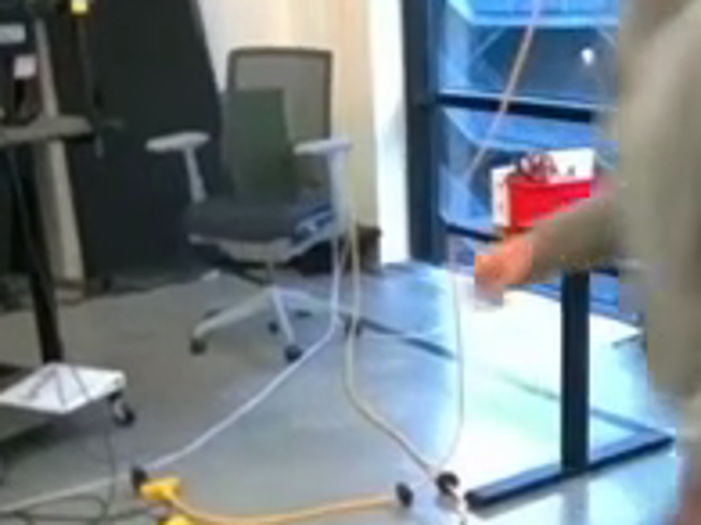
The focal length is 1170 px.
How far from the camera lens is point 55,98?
11.902ft

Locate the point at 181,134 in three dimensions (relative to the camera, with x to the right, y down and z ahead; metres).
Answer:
(-0.649, -0.496, 4.922)

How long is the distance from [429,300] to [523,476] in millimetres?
1904

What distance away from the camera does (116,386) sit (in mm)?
3864

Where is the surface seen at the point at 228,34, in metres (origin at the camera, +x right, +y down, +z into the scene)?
(-0.484, -0.945, 5.186)

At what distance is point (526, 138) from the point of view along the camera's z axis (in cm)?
527.0

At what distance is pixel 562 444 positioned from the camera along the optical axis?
3.46m

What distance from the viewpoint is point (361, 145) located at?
5.56 m

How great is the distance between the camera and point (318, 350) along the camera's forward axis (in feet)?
15.07

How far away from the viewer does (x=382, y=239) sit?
5.75 metres

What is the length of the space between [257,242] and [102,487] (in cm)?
156.4

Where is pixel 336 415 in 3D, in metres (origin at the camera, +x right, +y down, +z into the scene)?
(-0.038, 0.515, 3.924)

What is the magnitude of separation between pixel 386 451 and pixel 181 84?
2.11 meters

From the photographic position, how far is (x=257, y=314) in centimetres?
510.2

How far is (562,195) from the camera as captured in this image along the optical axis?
299.5 centimetres
